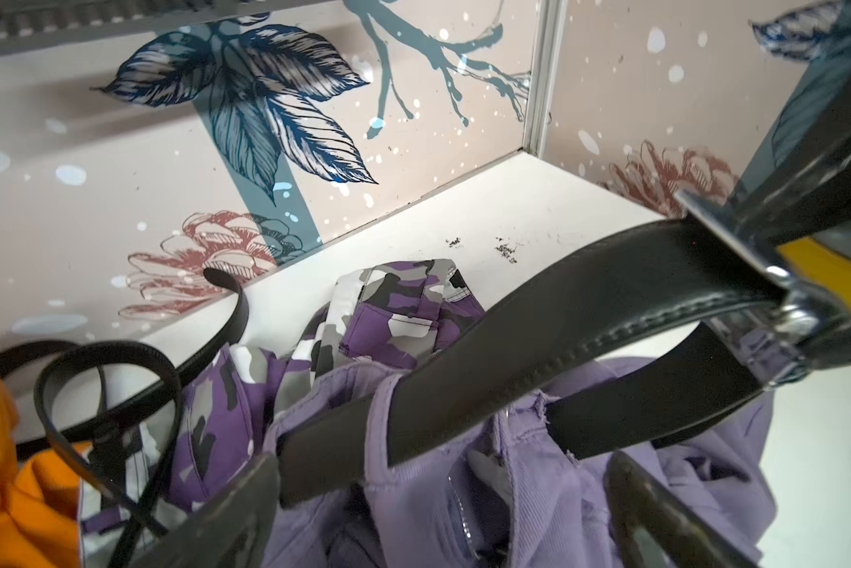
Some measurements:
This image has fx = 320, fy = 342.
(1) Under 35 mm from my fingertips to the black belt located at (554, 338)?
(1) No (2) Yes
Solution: 1
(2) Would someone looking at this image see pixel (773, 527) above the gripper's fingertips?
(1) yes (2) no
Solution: 2
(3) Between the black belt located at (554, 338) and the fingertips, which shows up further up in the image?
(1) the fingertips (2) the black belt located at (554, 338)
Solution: 2
